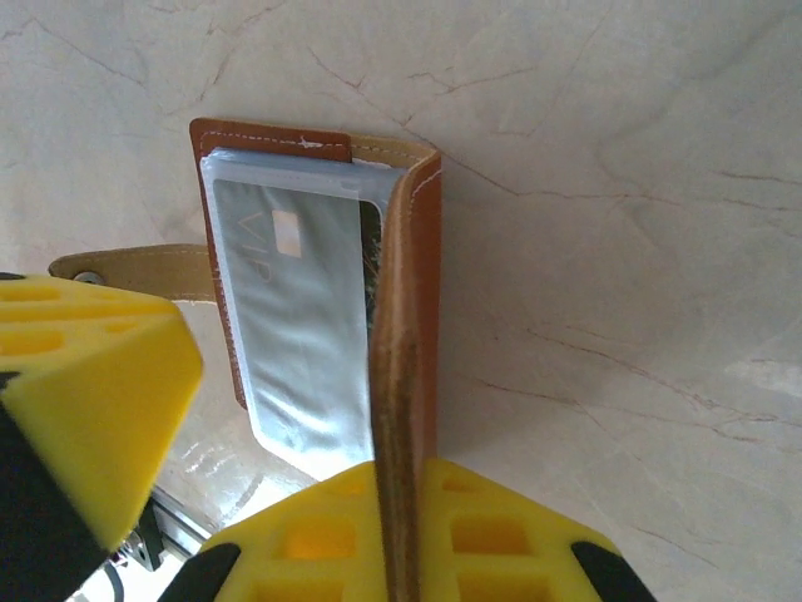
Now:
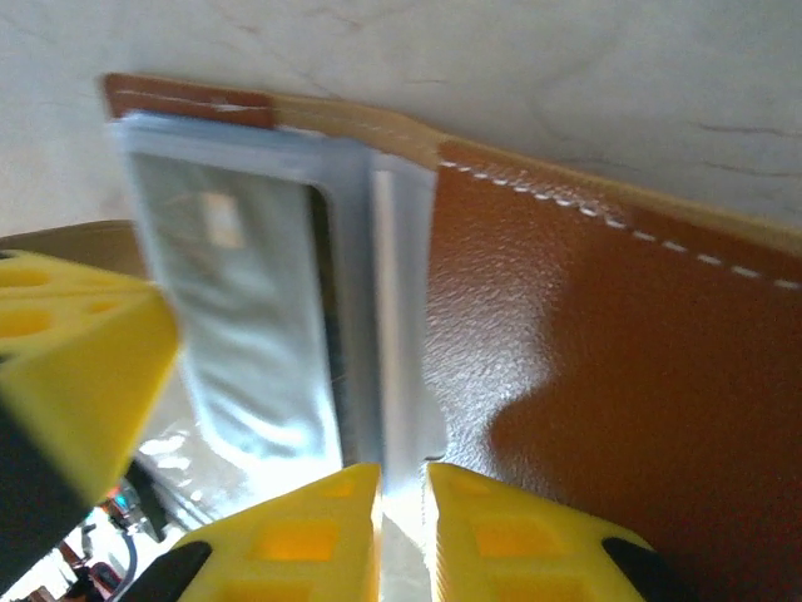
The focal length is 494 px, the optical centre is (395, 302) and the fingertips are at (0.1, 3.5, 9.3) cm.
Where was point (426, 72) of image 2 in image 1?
[509, 126]
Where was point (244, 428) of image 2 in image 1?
[291, 421]
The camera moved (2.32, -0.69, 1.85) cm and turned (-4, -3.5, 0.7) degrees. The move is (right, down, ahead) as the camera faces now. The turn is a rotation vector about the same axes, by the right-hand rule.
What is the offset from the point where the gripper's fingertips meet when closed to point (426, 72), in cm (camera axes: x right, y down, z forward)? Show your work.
Same point in image 1: (509, 126)
Lens distortion: small
With the camera's turn undone = (509, 126) rotated by (4, 3.5, -0.7) degrees = (543, 81)
Parallax in x = 543 − 426 = 117 px
Pixels from centre = 543 − 395 = 148 px
Depth = (focal length × move right − pixels from centre × move ahead) / parallax = (494 × 2.32 − 148 × 1.85) / 117 = (1146.08 − 273.8) / 117 = 872.28 / 117 = 7.5 cm
Right of the camera = (x − centre x) × depth / focal length = (426 − 395) × 7.5 / 494 = 0.5 cm
Down from the camera = (y − centre y) × depth / focal length = (72 − 302) × 7.5 / 494 = -3.5 cm
Offset = (right, down, depth) − fingertips = (0.5, -3.5, 7.5) − (0.1, 3.5, 9.3) = (0.4, -7.0, -1.8) cm
Between the fingers? no
